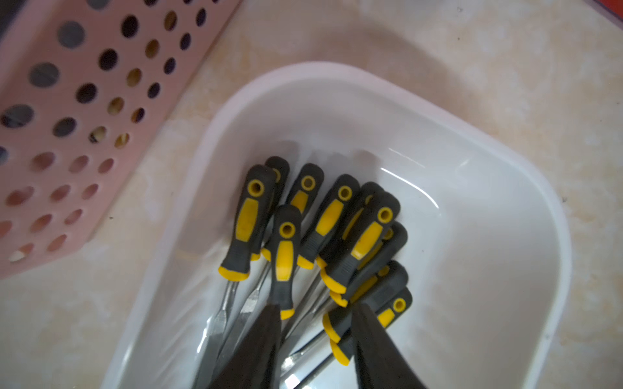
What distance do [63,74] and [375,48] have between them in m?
0.157

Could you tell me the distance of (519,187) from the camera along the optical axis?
0.100 meters

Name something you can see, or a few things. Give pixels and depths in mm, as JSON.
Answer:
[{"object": "pink perforated basket", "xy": [66, 118], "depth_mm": 81}]

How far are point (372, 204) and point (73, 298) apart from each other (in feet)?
0.628

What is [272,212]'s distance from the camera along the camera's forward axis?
0.134 meters

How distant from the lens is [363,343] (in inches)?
2.96

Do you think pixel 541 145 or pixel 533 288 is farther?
pixel 541 145

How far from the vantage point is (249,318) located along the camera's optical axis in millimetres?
146

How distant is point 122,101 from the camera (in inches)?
3.95

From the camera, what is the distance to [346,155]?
0.149 m

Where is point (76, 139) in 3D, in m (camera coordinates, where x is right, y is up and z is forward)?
(-0.097, 0.020, 0.089)

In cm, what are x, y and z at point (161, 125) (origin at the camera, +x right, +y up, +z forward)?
(-9.6, 3.9, 13.6)

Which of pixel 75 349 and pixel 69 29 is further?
pixel 75 349

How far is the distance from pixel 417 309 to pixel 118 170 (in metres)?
0.208

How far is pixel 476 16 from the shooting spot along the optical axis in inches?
6.20

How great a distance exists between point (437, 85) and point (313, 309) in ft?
0.561

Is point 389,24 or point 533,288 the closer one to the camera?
point 533,288

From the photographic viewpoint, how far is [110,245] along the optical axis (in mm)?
137
